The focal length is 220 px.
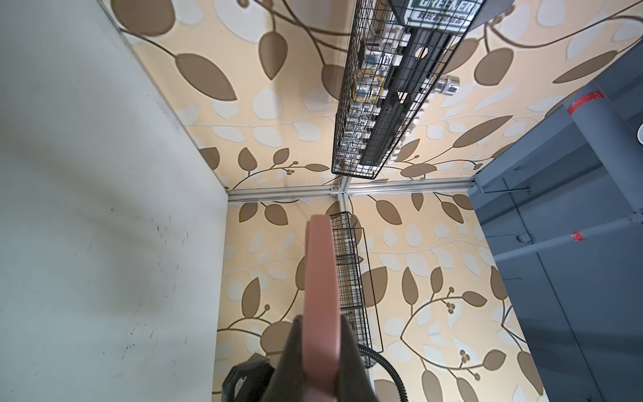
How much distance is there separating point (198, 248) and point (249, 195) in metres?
0.315

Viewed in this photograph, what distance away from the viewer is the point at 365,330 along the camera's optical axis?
0.652m

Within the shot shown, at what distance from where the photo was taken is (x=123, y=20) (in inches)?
13.18

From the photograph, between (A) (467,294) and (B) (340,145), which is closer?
(B) (340,145)

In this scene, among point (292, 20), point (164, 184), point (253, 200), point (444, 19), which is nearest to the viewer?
point (444, 19)

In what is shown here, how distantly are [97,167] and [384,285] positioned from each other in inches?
28.89

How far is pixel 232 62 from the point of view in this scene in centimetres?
40.8

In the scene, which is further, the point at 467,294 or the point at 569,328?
the point at 569,328

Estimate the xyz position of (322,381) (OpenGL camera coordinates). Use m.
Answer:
(0.000, -0.048, -0.063)

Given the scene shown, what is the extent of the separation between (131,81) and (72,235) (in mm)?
226

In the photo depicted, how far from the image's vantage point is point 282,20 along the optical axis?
0.358 meters

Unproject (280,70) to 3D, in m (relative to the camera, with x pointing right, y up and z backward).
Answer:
(-0.078, 0.235, -0.430)

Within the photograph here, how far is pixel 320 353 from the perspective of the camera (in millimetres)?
63

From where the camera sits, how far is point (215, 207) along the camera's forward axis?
640 mm

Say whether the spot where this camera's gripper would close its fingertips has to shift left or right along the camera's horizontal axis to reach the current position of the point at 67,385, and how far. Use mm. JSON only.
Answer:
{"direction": "left", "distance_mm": 253}

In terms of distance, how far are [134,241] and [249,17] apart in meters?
0.359

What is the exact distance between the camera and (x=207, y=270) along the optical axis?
0.560 m

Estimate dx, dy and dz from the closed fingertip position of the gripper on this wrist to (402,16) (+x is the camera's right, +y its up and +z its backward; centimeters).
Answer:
(8.2, 22.2, -12.8)

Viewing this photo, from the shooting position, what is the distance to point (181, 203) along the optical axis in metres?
0.457

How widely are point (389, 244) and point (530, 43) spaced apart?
0.586 meters

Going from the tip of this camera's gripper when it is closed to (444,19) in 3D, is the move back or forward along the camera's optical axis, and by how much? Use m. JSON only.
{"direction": "forward", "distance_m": 0.127}

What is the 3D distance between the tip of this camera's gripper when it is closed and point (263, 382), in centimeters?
20.6

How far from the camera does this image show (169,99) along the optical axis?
1.506ft

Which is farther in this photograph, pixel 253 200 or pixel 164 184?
pixel 253 200

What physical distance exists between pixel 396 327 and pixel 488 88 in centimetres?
65.1

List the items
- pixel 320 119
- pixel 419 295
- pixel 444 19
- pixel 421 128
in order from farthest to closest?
1. pixel 419 295
2. pixel 421 128
3. pixel 320 119
4. pixel 444 19

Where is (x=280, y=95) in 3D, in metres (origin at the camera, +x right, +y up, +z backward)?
(-0.087, 0.212, -0.480)
